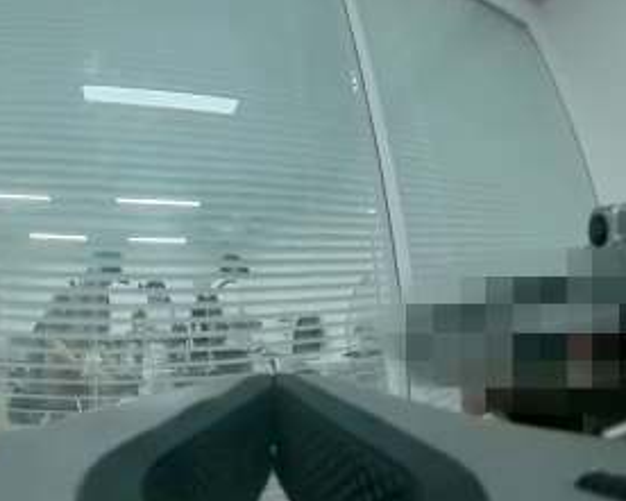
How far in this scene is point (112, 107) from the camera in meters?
0.50

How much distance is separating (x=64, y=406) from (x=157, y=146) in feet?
1.44

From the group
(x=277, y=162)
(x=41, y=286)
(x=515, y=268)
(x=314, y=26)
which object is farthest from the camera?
(x=515, y=268)

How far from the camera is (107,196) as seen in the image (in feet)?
1.56

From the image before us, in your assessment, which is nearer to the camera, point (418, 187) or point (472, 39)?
point (418, 187)

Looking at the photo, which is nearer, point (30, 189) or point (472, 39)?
point (30, 189)

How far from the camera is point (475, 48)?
3.352ft

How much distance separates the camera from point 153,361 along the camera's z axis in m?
0.47

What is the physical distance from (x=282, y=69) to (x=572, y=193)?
44.32 inches

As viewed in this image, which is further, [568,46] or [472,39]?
[568,46]

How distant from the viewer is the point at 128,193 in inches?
19.35

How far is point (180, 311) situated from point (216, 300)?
0.06 meters

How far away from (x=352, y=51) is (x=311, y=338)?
66.5 cm

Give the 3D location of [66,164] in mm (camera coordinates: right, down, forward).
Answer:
(-392, -132, 453)

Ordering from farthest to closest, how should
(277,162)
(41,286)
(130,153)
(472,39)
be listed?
1. (472,39)
2. (277,162)
3. (130,153)
4. (41,286)

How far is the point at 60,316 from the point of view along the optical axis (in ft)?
1.39

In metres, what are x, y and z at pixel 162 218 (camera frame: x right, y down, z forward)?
(-0.239, -0.048, 0.510)

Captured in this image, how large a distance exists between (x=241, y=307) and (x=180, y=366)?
13.3 centimetres

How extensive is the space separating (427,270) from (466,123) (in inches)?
18.30

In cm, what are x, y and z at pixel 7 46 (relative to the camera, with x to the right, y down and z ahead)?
(-55.9, -36.8, 41.7)

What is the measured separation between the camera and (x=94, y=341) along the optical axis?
44.0cm

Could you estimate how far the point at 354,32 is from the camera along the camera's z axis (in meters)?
0.77

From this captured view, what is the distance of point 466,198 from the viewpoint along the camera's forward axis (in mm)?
815
